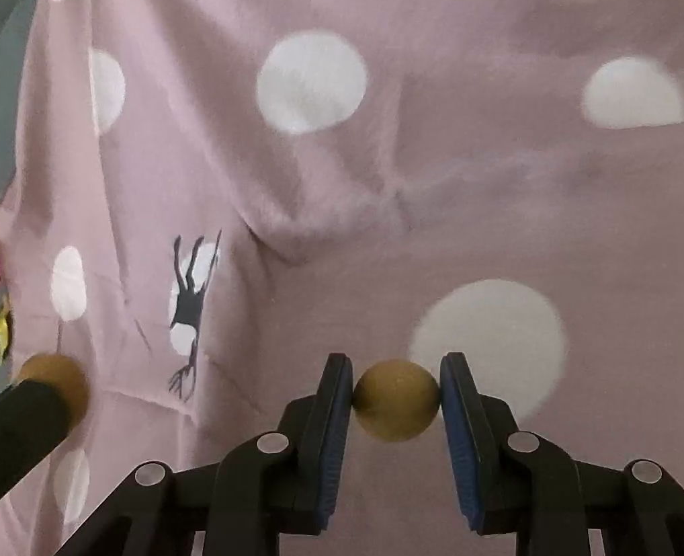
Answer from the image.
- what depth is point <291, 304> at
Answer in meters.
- 0.228 m.
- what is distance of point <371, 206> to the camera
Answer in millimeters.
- 206 mm.
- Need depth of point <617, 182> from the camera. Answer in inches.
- 6.3 in.
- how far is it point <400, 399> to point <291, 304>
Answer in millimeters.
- 125 mm.
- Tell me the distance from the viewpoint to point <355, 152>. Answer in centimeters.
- 21.4 cm.
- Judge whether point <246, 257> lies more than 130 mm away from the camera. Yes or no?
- Yes.
